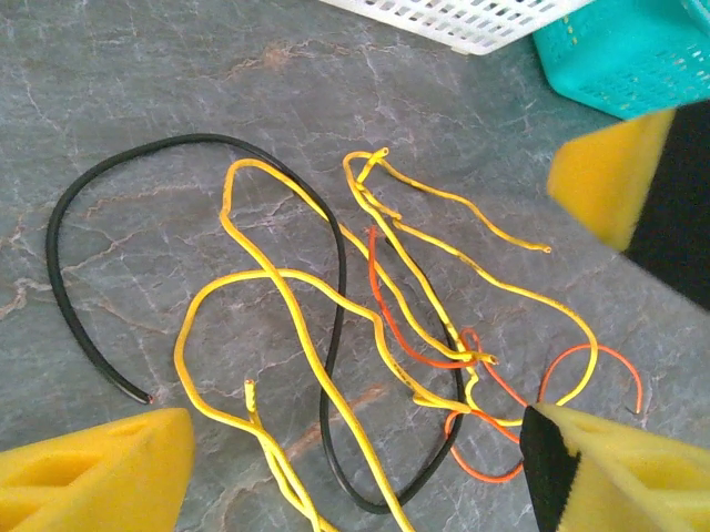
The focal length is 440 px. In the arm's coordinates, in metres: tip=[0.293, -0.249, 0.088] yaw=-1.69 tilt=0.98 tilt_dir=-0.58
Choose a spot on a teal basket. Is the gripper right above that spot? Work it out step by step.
Teal basket: pixel (627, 58)
Spot straight below the gripper: (243, 435)
Gap right in the image ≈ 0.224 m
Gap up in the image ≈ 0.239 m
Image right, in the arm's axes = (cos(yaw), sin(yaw)) = (cos(-1.69), sin(-1.69)) = (-0.119, -0.993)
Image up, in the arm's axes = (-sin(yaw), cos(yaw)) = (0.993, -0.119)
Move = gap right × image right + gap up × image up = 0.224 × (-0.119, -0.993) + 0.239 × (0.993, -0.119) = (0.211, -0.251) m
New position = tip + move = (0.293, -0.249) + (0.211, -0.251) = (0.504, -0.500) m
Distance to move = √(0.211² + (-0.251)²) = 0.328 m
Lined up (within 0.02 m)? 0.328 ≥ 0.02, so no
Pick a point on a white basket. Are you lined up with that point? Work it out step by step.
White basket: pixel (474, 27)
Spot straight below the gripper: (243, 435)
Gap right in the image ≈ 0.111 m
Gap up in the image ≈ 0.231 m
Image right, in the arm's axes = (cos(yaw), sin(yaw)) = (cos(-1.69), sin(-1.69)) = (-0.119, -0.993)
Image up, in the arm's axes = (-sin(yaw), cos(yaw)) = (0.993, -0.119)
Move = gap right × image right + gap up × image up = 0.111 × (-0.119, -0.993) + 0.231 × (0.993, -0.119) = (0.216, -0.138) m
New position = tip + move = (0.293, -0.249) + (0.216, -0.138) = (0.509, -0.387) m
Distance to move = √(0.216² + (-0.138)²) = 0.256 m
Lined up (within 0.02 m)? 0.256 ≥ 0.02, so no
